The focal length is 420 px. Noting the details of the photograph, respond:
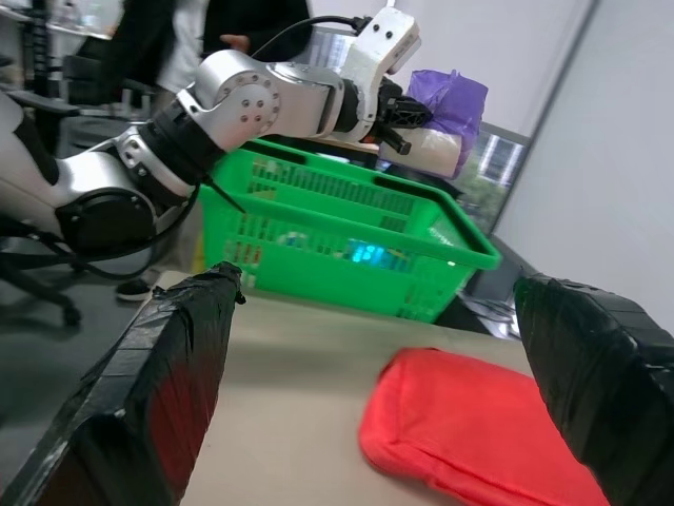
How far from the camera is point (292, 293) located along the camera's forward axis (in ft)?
1.778

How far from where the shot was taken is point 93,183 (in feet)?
1.010

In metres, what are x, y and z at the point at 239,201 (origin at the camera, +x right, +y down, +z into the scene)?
(-0.095, -0.052, 0.433)

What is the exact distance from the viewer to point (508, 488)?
30.5 centimetres

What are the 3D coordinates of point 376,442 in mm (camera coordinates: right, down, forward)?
(37, 153, 334)

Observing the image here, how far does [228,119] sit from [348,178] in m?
0.438

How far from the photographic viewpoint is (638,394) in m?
0.062

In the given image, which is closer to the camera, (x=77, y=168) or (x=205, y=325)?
(x=205, y=325)

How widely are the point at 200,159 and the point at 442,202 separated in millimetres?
505

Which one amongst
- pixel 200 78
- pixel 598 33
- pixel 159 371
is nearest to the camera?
pixel 159 371

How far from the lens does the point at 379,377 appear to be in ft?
1.353

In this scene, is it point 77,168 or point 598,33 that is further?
point 598,33

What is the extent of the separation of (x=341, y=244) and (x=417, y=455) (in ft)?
0.829

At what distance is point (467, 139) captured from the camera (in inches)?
17.85

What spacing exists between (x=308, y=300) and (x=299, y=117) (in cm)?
26.4

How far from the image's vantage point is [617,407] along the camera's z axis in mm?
66

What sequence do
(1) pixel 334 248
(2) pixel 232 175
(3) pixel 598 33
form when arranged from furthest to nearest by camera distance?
(3) pixel 598 33 > (2) pixel 232 175 > (1) pixel 334 248

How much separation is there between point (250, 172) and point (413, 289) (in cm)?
35.7

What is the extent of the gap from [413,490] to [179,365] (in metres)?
0.323

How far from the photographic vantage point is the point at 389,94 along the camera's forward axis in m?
0.404

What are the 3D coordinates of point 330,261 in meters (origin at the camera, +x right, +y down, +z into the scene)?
(-0.001, 0.012, 0.514)

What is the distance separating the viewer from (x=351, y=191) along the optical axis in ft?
2.475

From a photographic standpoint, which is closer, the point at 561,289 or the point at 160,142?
the point at 561,289
